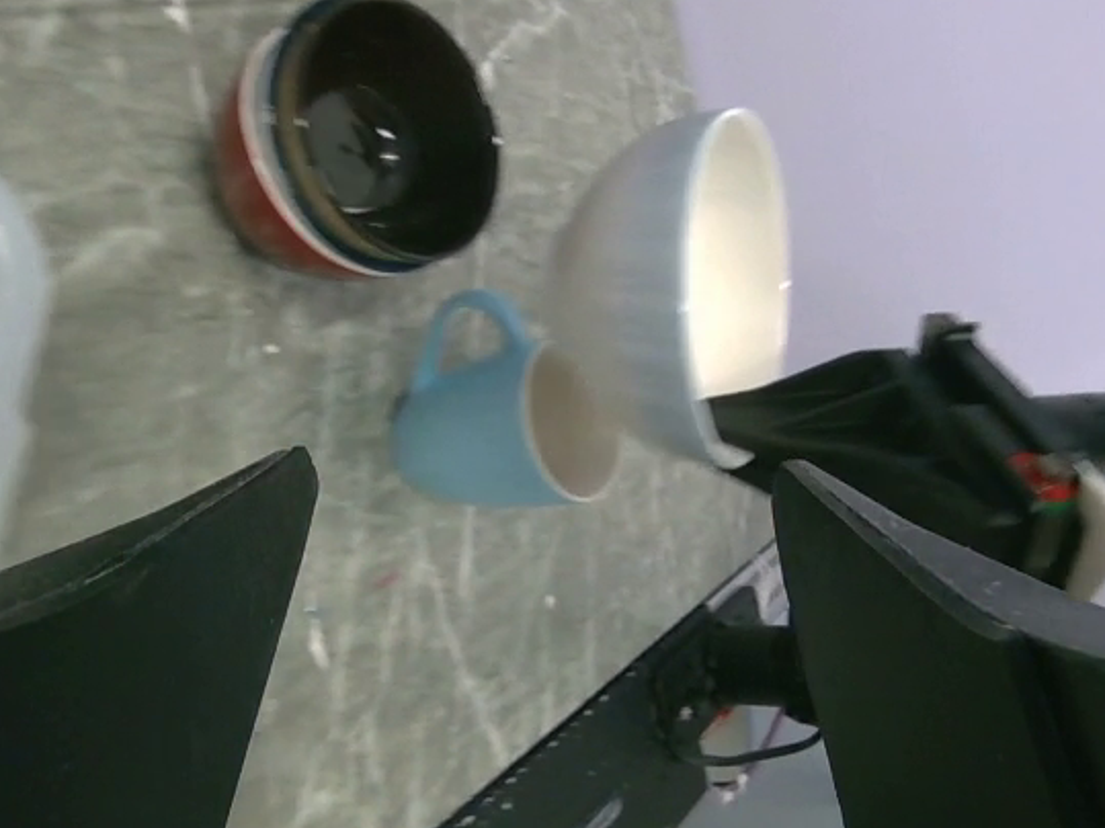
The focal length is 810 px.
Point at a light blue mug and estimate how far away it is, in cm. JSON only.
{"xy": [507, 431], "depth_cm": 36.6}
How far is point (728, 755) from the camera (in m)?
0.656
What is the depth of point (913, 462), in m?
0.245
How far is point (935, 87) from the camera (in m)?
0.780
